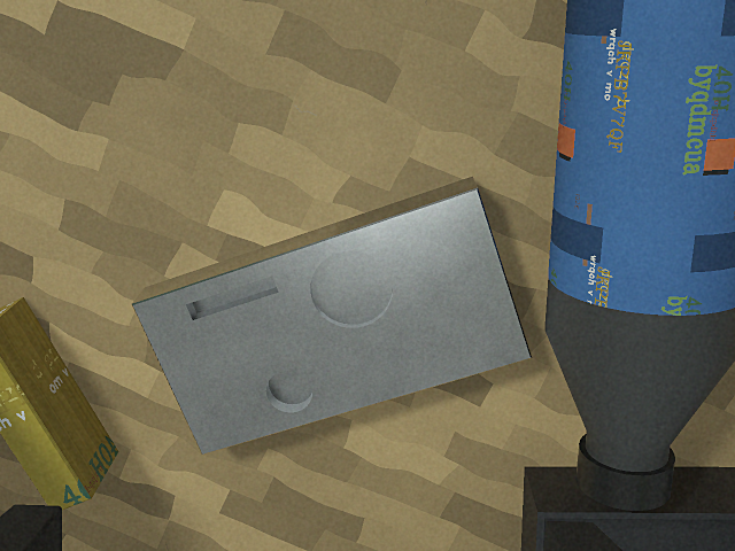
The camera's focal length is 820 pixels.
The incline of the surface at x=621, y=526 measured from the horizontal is 0°.
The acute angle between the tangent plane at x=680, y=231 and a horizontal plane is 2°.
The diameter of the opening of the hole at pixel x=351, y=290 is 2.7 cm.
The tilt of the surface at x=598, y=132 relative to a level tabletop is 51°.
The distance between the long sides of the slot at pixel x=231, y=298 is 0.6 cm.
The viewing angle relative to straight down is 19°.
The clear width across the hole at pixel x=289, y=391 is 1.6 cm.
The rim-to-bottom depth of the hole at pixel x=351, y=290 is 0.3 cm.
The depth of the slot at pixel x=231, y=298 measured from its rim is 0.7 cm.
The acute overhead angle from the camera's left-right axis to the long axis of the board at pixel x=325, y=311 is 19°.
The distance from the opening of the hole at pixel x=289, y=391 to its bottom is 0.6 cm.
